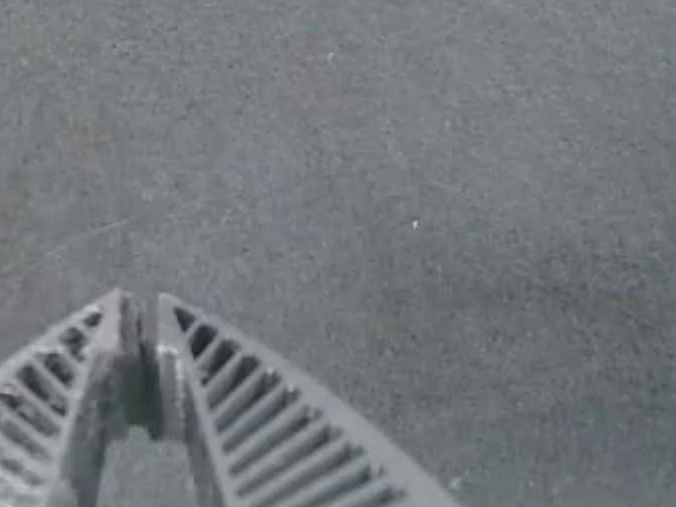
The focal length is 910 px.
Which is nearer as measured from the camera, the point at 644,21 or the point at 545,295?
the point at 545,295

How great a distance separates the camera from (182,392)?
12.1 cm

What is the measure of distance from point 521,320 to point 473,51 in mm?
66

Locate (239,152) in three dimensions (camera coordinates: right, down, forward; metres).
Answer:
(-0.023, -0.023, 0.210)

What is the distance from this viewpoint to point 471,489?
189mm

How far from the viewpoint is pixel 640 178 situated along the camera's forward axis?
0.213 meters

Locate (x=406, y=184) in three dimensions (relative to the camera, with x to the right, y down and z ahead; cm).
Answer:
(1.5, -1.6, 21.0)

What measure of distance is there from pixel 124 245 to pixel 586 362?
101 millimetres

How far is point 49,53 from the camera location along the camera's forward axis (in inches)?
8.54

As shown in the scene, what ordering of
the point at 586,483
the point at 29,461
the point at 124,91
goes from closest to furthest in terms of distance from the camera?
1. the point at 29,461
2. the point at 586,483
3. the point at 124,91

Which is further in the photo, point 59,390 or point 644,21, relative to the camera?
point 644,21

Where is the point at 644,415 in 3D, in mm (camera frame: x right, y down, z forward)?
(60, 32, 196)

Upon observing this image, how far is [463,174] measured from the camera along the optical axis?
8.31 inches

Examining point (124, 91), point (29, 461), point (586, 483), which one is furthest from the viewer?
point (124, 91)

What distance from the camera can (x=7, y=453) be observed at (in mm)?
98

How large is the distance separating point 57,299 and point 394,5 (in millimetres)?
108

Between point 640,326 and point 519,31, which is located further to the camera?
point 519,31

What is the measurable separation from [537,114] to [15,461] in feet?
0.505

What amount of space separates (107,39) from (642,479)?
0.152 metres

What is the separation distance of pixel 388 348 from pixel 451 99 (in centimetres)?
6.1

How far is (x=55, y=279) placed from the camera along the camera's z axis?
0.198m

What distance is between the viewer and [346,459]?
10.5 cm

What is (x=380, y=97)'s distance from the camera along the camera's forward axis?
217 mm
